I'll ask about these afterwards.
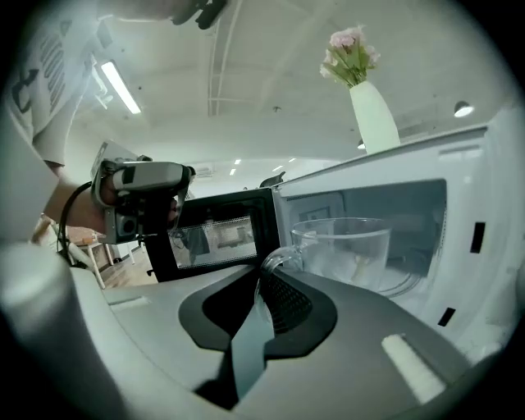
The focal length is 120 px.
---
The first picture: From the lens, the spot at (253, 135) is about 3.09 m away.
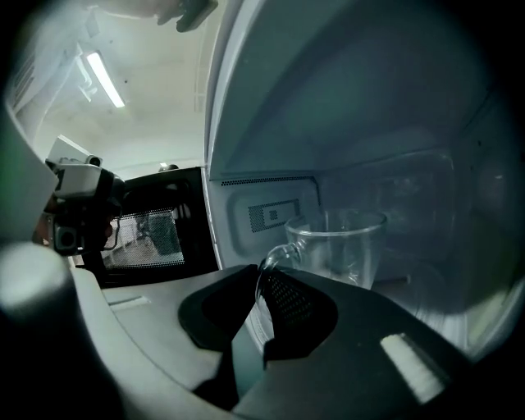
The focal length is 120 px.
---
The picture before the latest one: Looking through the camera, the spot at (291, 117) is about 3.29 m away.
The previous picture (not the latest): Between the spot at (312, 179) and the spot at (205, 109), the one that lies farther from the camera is the spot at (205, 109).
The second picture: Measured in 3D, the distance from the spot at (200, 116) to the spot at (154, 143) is 1.31 m.
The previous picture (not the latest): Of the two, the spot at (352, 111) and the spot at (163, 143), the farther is the spot at (352, 111).
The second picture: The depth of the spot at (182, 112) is 2.30 m.
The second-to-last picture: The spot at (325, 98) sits 2.49 m from the camera.
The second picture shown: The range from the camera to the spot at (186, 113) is 2.34 m.
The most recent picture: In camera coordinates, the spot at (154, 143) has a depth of 2.17 m.
